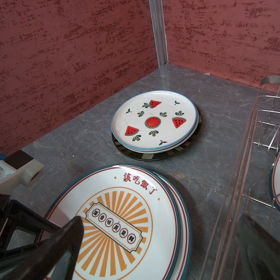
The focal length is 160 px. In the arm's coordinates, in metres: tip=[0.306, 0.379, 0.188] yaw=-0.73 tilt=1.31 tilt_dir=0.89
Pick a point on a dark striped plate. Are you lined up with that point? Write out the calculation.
Dark striped plate: pixel (147, 157)
Spot straight below the gripper: (177, 272)
Offset right in the picture ≈ -0.045 m
Offset up in the picture ≈ 0.177 m
Picture right, in the arm's axes = (cos(yaw), sin(yaw)) = (cos(-0.73), sin(-0.73)) = (0.745, -0.667)
Picture up, in the arm's axes = (-sin(yaw), cos(yaw)) = (0.667, 0.745)
Move = offset right × picture right + offset up × picture up = -0.045 × (0.745, -0.667) + 0.177 × (0.667, 0.745) = (0.085, 0.162) m
New position = tip + move = (0.306, 0.379) + (0.085, 0.162) = (0.391, 0.541) m
Length of the move = √(0.085² + 0.162²) = 0.183 m
Lined up (within 0.02 m)? 0.183 ≥ 0.02, so no
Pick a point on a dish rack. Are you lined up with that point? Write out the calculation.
Dish rack: pixel (239, 169)
Spot straight below the gripper: (177, 272)
Offset right in the picture ≈ 0.127 m
Offset up in the picture ≈ 0.140 m
Picture right, in the arm's axes = (cos(yaw), sin(yaw)) = (cos(-0.73), sin(-0.73)) = (0.745, -0.667)
Picture up, in the arm's axes = (-sin(yaw), cos(yaw)) = (0.667, 0.745)
Move = offset right × picture right + offset up × picture up = 0.127 × (0.745, -0.667) + 0.140 × (0.667, 0.745) = (0.188, 0.020) m
New position = tip + move = (0.306, 0.379) + (0.188, 0.020) = (0.494, 0.399) m
Length of the move = √(0.188² + 0.020²) = 0.189 m
Lined up (within 0.02 m)? 0.189 ≥ 0.02, so no
